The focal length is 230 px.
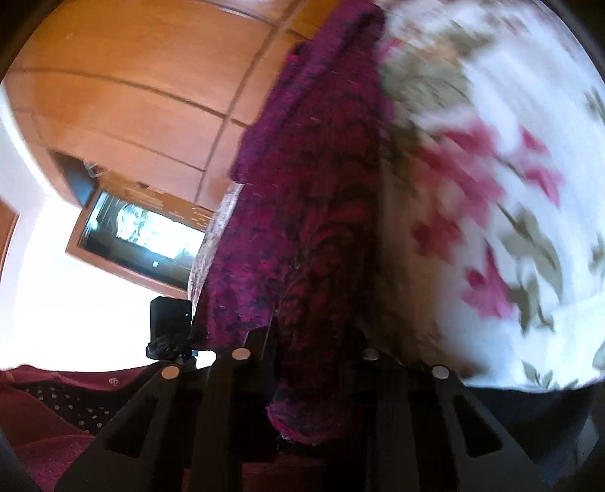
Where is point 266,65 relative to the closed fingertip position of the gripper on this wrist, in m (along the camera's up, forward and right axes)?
(0.535, 0.330, -0.094)

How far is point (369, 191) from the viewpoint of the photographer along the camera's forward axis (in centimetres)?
9.7

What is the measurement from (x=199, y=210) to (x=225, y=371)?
4.820 ft

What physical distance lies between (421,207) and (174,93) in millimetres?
839

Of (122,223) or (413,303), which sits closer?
(413,303)

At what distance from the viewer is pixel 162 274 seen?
9.351ft

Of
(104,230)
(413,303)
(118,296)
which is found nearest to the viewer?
(413,303)

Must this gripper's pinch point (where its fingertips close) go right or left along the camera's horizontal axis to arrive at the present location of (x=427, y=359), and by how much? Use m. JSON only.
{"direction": "right", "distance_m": 0.047}

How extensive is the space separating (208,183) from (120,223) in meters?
2.47

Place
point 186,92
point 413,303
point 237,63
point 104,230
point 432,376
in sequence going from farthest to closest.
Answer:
1. point 104,230
2. point 186,92
3. point 237,63
4. point 413,303
5. point 432,376

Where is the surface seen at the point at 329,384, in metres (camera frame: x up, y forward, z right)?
(-0.051, 0.081, 0.011)

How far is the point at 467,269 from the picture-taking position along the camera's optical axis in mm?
64

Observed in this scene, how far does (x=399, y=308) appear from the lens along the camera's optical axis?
0.09 meters

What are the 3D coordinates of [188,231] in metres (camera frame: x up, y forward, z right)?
(0.322, 2.930, -1.561)

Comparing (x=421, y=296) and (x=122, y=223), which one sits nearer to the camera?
(x=421, y=296)

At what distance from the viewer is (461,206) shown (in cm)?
6.6

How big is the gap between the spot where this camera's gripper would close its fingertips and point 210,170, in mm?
1013

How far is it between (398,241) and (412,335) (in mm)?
39

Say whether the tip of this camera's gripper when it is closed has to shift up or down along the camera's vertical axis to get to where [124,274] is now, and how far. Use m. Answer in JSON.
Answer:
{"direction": "down", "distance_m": 0.197}

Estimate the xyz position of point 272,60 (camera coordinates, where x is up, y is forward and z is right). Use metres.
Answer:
(0.500, 0.444, -0.077)

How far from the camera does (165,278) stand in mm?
2838

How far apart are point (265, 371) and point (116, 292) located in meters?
2.91

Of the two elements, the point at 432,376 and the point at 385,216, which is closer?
the point at 432,376

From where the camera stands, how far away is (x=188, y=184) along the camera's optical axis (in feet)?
3.58

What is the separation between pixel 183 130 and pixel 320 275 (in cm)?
92.1

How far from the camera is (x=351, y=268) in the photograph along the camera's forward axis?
3.62 inches

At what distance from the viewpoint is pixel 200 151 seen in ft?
2.73
